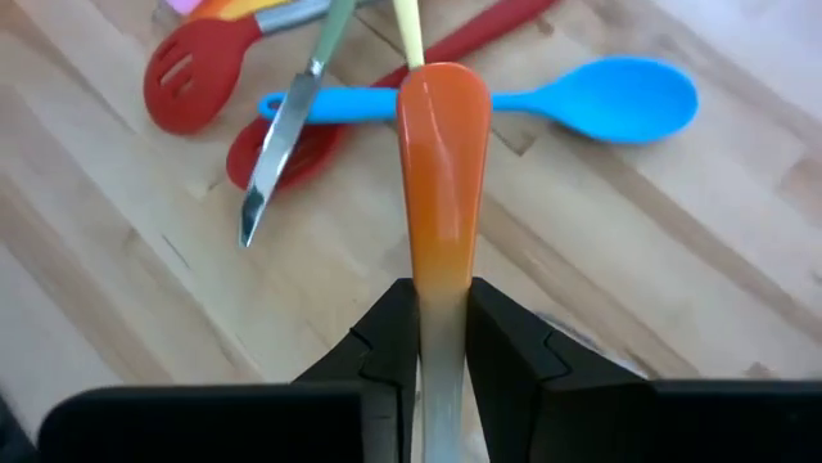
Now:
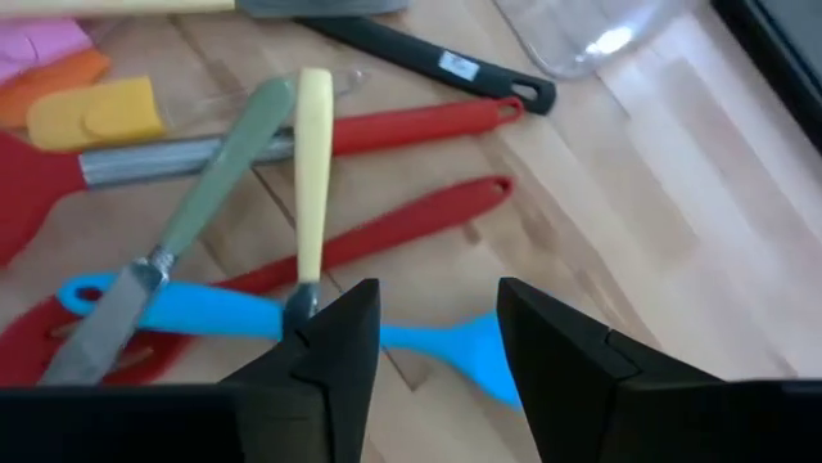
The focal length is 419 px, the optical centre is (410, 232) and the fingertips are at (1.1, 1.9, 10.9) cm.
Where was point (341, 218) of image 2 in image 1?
[435, 35]
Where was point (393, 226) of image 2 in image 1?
[479, 27]
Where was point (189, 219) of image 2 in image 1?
[326, 39]
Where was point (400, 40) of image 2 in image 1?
out of view
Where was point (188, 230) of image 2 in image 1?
[327, 46]
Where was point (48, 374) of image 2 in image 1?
[255, 170]
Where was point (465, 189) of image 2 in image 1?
out of view
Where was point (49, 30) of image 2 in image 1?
out of view
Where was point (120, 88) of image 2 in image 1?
out of view
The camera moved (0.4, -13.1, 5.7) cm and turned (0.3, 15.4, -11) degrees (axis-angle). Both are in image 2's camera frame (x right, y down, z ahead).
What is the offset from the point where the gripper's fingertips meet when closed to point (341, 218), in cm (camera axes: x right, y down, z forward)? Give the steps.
In image 1: (435, 35)
Lens distortion: small
Without the rotation = (435, 35) rotated by (-0.3, -15.4, 11) degrees = (360, 34)
Shift in y = 34 - 218 = -184 px
Pixels from centre = 34 - 232 = -198 px
Depth = (focal length * move down - pixels from centre * move ahead) / shift = (419 * (-13.1) - (-198) * 5.7) / (-184) = (-5488.9 - (-1128.6)) / (-184) = -4360.3 / (-184) = 23.7 cm
Right of the camera = (x - centre x) * depth / focal length = (341 - 410) * 23.7 / 419 = -3.9 cm
Down from the camera = (y - centre y) * depth / focal length = (218 - 232) * 23.7 / 419 = -0.8 cm
From the fingertips = (right, down, depth) - fingertips = (-3.9, -0.8, 23.7) - (1.1, 1.9, 10.9) = (-5.0, -2.7, 12.8) cm
Would closing now pinch that exact spot? no
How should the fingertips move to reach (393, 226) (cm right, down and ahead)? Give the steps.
In image 1: (479, 27)
Lens distortion: small
Without the rotation = (479, 27) rotated by (-0.3, -15.4, 11) degrees = (403, 40)
Shift in y = 40 - 226 = -186 px
Pixels from centre = 40 - 232 = -192 px
Depth = (focal length * move down - pixels from centre * move ahead) / shift = (419 * (-13.1) - (-192) * 5.7) / (-186) = (-5488.9 - (-1094.4)) / (-186) = -4394.5 / (-186) = 23.6 cm
Right of the camera = (x - centre x) * depth / focal length = (393 - 410) * 23.6 / 419 = -1.0 cm
Down from the camera = (y - centre y) * depth / focal length = (226 - 232) * 23.6 / 419 = -0.3 cm
From the fingertips = (right, down, depth) - fingertips = (-1.0, -0.3, 23.6) - (1.1, 1.9, 10.9) = (-2.1, -2.2, 12.7) cm
Would closing now pinch that exact spot? no
